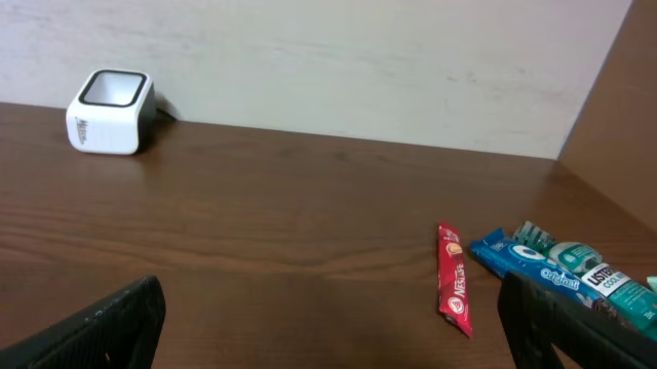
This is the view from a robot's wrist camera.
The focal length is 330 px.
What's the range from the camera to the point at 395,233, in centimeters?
40 centimeters
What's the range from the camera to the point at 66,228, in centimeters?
33 centimeters
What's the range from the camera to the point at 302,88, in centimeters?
57 centimeters
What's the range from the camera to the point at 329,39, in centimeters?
53 centimeters
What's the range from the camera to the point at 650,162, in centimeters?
50 centimeters
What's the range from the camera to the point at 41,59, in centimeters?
52 centimeters
